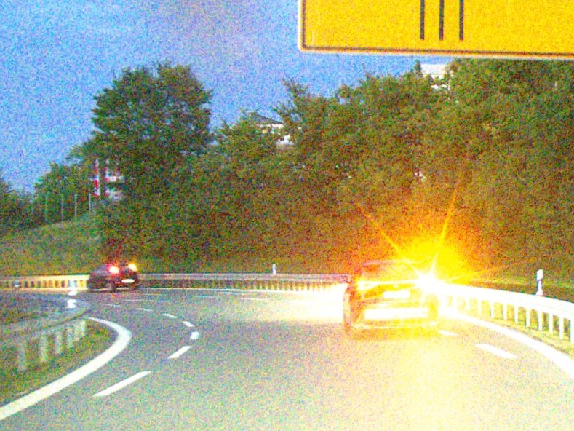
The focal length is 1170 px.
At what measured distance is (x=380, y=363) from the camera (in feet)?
60.9

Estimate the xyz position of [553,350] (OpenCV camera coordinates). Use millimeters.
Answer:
(4583, 2212, 19840)

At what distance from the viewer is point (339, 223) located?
5864 centimetres

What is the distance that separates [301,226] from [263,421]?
164 ft

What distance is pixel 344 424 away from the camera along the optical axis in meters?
11.3

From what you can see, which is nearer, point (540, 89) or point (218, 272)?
point (540, 89)

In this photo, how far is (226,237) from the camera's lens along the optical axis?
68409 mm

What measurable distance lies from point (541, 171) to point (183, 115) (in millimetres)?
43207

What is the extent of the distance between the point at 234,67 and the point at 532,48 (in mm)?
5915

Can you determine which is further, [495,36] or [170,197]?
[170,197]

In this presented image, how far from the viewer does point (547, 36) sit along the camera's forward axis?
23300 mm

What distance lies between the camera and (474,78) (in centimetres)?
4258

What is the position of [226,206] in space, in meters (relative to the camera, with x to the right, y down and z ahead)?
(-3.38, -0.48, 68.31)

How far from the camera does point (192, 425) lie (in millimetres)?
11611

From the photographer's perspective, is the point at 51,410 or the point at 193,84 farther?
the point at 193,84

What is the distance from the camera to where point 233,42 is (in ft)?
77.7

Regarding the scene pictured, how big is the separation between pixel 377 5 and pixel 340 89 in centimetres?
3675

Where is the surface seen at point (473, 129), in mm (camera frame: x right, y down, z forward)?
(6880, -3065, 43317)

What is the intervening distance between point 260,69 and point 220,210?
145 ft

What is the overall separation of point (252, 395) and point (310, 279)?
38054 millimetres

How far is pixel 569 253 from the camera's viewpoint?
35.3 meters

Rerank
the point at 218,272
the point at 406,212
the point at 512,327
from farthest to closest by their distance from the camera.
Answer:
the point at 218,272, the point at 406,212, the point at 512,327

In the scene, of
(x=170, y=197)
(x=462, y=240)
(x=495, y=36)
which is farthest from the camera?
(x=170, y=197)
